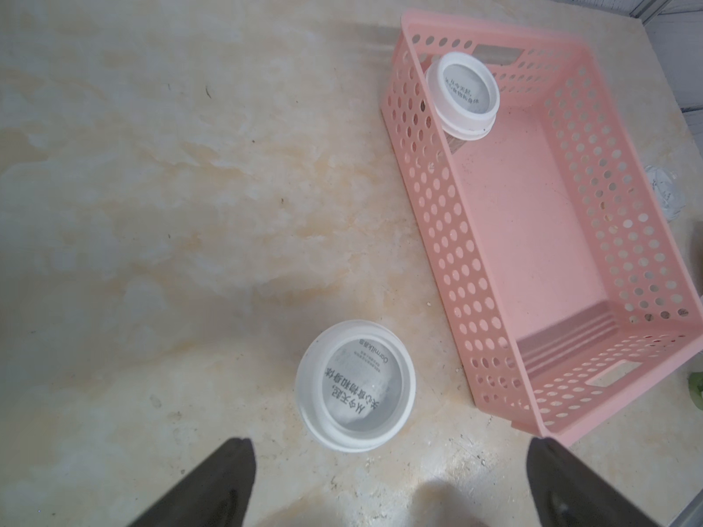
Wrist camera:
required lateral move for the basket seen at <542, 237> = right
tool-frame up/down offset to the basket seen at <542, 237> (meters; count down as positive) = 0.031
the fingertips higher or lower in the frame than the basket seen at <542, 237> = lower
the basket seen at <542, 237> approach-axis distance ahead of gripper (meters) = 0.268
